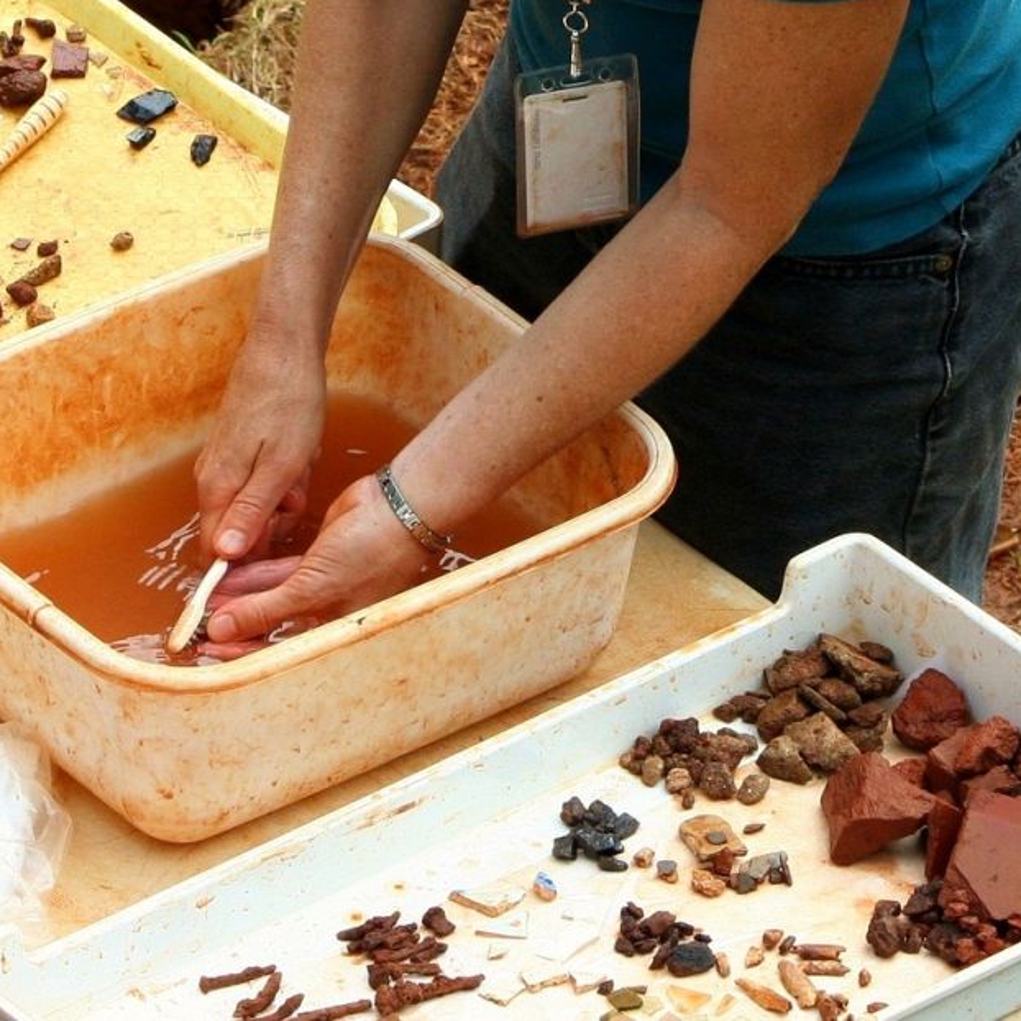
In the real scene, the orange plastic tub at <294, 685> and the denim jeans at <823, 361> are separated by 0.4 m, point to point.
